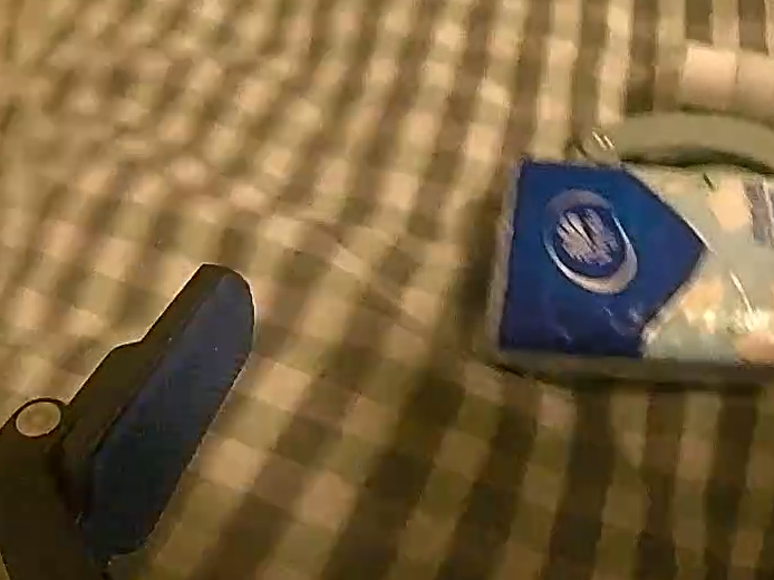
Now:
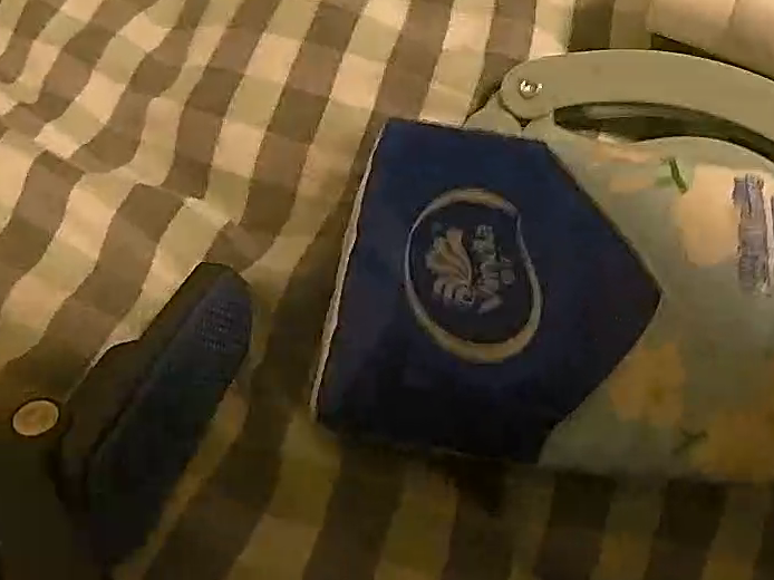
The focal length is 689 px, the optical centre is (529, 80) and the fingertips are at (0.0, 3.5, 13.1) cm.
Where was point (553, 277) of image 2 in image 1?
[639, 241]
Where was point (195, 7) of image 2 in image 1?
[350, 97]
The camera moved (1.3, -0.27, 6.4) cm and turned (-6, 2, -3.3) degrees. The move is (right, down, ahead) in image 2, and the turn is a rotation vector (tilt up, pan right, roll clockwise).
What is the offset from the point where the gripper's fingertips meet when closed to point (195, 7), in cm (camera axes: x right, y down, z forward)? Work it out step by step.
Match in image 1: (350, 97)
Lens distortion: too large to triangulate
Depth ~ 14.1 cm
Right of the camera ~ -7.5 cm
Down from the camera ~ -1.6 cm
Offset = (right, down, depth) - fingertips = (-7.5, -1.6, 14.1) - (0.0, 3.5, 13.1) = (-7.5, -5.1, 1.0) cm
Between the fingers? no
